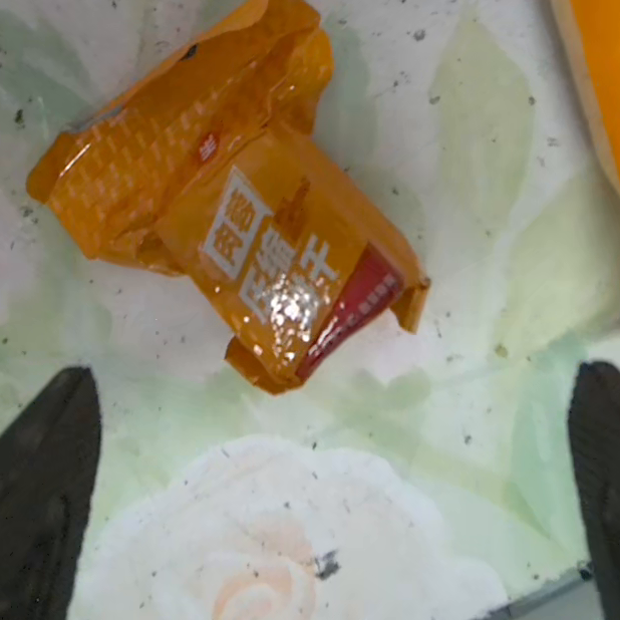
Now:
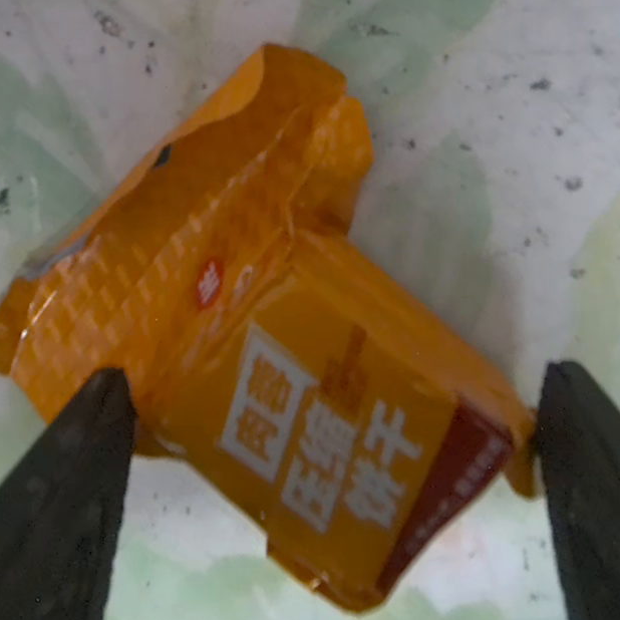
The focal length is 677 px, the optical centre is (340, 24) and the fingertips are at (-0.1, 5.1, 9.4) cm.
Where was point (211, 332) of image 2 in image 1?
[204, 176]
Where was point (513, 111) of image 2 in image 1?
out of view
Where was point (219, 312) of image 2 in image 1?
[212, 164]
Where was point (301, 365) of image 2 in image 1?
[263, 200]
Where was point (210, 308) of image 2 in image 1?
[206, 163]
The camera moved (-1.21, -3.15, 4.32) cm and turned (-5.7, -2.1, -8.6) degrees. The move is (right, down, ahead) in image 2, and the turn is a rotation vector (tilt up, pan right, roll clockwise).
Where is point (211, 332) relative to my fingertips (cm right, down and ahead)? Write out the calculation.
Same point in image 1: (204, 176)
Lens distortion: small
Corrected for the turn = (204, 176) rotated by (5.7, 2.1, 8.6) degrees = (216, 86)
Parallax in y = 86 - 332 = -246 px
Pixels from centre = 86 - 24 = 62 px
Depth = (focal length · move down - pixels from centre · move ahead) / parallax = (677 · (-3.15) - 62 · 4.32) / (-246) = (-2132.55 - 267.84) / (-246) = -2400.39 / (-246) = 9.8 cm
Right of the camera ≈ -1.9 cm
Down from the camera ≈ 4.2 cm
From the fingertips = (right, down, depth) - fingertips = (-1.9, 4.2, 9.8) - (-0.1, 5.1, 9.4) = (-1.8, -0.9, 0.4) cm
Between the fingers? maybe
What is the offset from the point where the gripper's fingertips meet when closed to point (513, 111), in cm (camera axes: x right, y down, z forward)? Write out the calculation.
Same point in image 1: out of view, so can't triangulate
Depth ≈ 10.0 cm
Right of the camera = (x - centre x) · depth / focal length = (513 - 340) · 10.0 / 677 = 2.6 cm
Down from the camera = (y - centre y) · depth / focal length = (111 - 24) · 10.0 / 677 = 1.3 cm
From the fingertips = (right, down, depth) - fingertips = (2.6, 1.3, 10.0) - (-0.1, 5.1, 9.4) = (2.7, -3.8, 0.6) cm
Between the fingers? no
